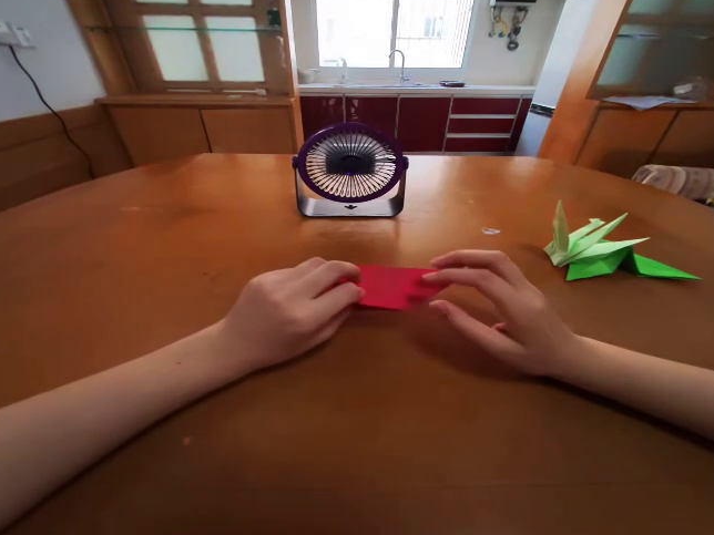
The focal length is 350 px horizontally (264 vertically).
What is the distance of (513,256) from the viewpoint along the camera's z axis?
1.444 ft

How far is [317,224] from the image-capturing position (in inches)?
20.19

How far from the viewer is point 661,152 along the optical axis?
5.690 ft

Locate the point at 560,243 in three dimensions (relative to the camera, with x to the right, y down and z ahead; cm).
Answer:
(23.8, -3.9, 40.8)

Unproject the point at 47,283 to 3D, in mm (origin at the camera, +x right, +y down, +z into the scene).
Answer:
(-322, 20, 383)

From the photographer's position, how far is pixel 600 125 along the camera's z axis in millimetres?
1590

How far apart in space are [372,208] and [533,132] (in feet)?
8.54

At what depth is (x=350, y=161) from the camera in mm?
484

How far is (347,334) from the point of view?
33.4cm

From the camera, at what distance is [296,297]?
243 millimetres

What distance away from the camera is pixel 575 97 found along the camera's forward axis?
1640 millimetres

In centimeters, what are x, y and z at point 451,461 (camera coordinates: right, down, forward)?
(5.9, 15.7, 24.4)

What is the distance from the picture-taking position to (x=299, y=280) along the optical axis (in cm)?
25.0
